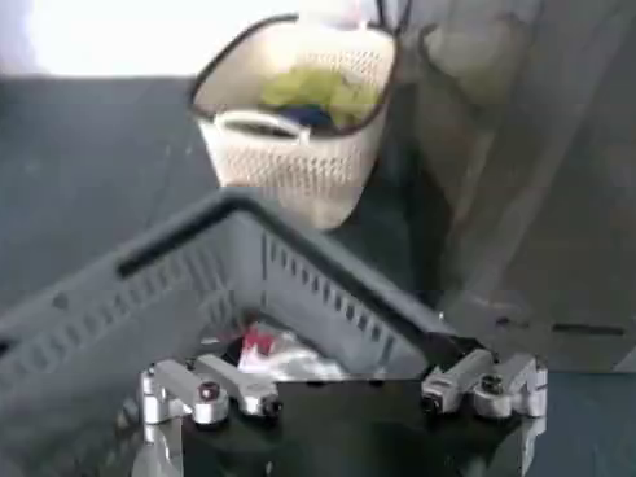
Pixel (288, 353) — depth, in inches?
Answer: 23
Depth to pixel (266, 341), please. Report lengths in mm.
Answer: 597
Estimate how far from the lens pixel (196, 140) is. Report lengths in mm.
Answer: 1162
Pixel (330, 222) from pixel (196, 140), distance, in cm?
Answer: 53
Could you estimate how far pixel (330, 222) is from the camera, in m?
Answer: 0.85
